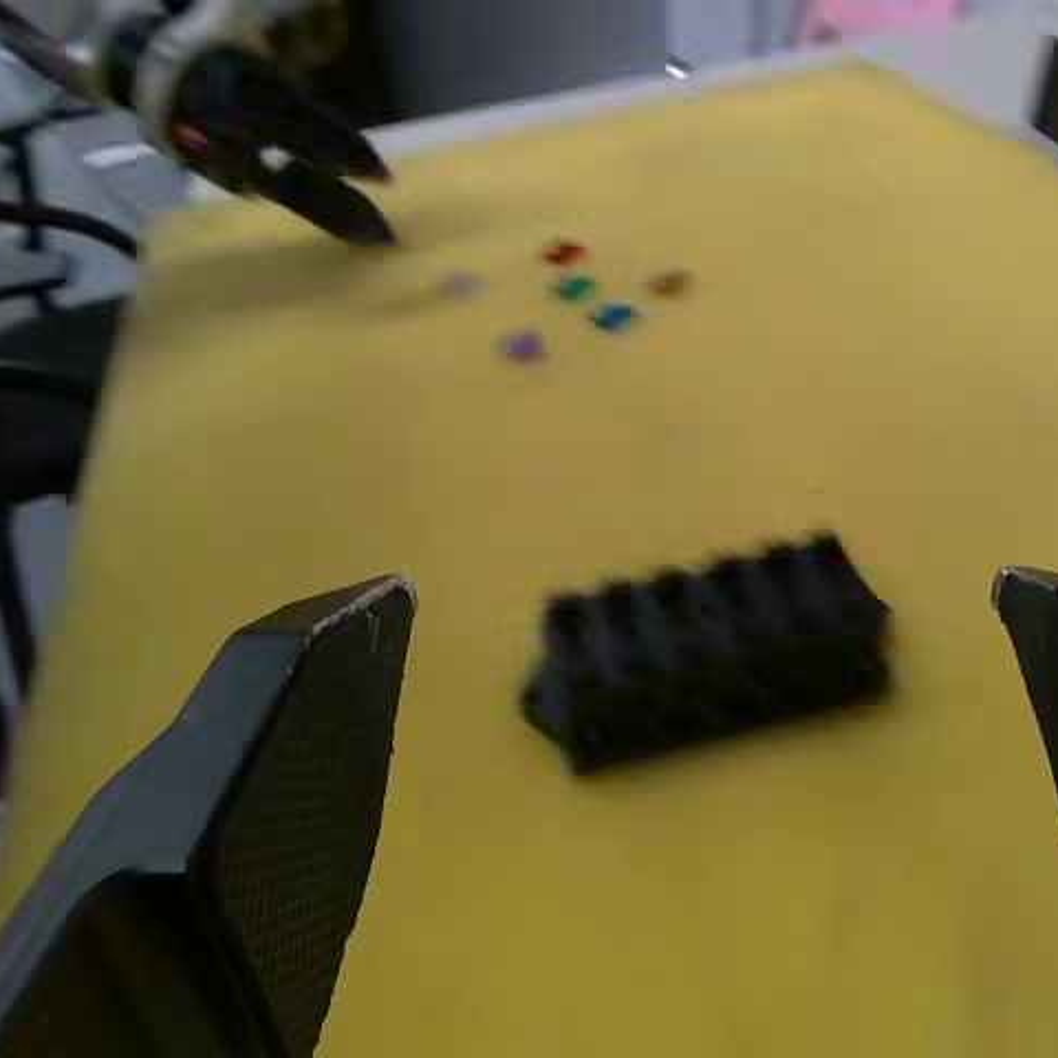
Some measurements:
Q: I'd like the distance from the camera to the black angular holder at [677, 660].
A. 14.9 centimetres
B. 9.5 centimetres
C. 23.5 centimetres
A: C
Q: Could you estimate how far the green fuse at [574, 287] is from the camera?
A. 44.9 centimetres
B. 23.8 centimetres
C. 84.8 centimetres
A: A
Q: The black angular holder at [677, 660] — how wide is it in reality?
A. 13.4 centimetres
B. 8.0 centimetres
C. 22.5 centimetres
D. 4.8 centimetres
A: D
